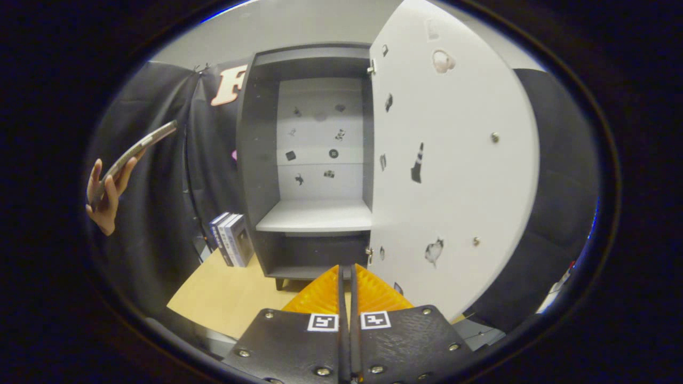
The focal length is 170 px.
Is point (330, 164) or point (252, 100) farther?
point (330, 164)

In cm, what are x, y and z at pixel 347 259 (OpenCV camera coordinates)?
(0.9, 25.4, 60.6)

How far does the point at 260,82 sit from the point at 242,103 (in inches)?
5.98

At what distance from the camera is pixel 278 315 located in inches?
2.59

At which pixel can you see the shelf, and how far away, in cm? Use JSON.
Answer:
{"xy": [314, 216], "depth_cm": 53.4}

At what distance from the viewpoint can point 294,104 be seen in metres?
0.592

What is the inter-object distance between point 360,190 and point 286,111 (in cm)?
48.8

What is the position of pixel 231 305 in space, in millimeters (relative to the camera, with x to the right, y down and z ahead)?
(-413, 449, 417)

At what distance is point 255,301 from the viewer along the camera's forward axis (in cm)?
47.3

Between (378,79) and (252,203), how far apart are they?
504 millimetres

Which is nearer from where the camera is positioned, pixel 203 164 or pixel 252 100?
pixel 252 100

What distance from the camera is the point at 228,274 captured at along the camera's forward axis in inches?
23.32

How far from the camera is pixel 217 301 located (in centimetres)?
41.3

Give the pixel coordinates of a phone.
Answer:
(136, 152)

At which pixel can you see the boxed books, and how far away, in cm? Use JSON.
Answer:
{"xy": [230, 238], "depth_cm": 61.6}

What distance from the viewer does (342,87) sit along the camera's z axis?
1.931 feet

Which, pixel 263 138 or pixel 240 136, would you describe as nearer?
pixel 240 136

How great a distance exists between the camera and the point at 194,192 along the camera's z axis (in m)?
0.738

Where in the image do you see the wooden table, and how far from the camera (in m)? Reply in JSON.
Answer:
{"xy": [223, 293], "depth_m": 0.468}

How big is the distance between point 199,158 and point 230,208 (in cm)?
40.2

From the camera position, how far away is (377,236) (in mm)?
423
